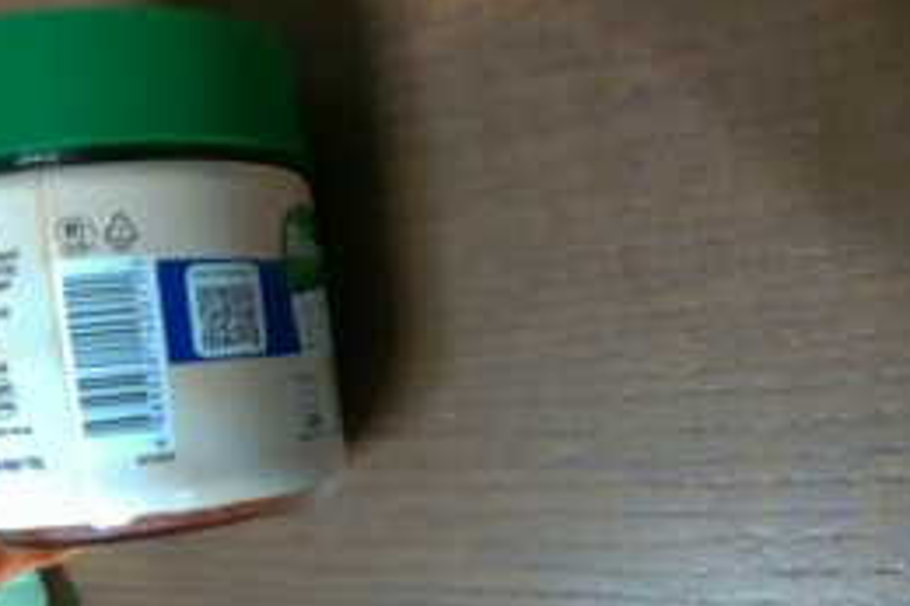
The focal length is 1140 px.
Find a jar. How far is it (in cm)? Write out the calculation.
Pixel: (117, 222)
Opposite edges: (85, 7), (164, 530)
Apparent size = √((164 − 85)² + (530 − 7)²) = 529 px
Physical size ≈ 8.4 cm
Distance = focal length × physical size ÷ apparent size = 1140 × 8.4 ÷ 529 = 18.1 cm
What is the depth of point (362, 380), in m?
0.233
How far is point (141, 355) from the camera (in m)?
0.180
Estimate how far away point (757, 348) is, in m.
0.202
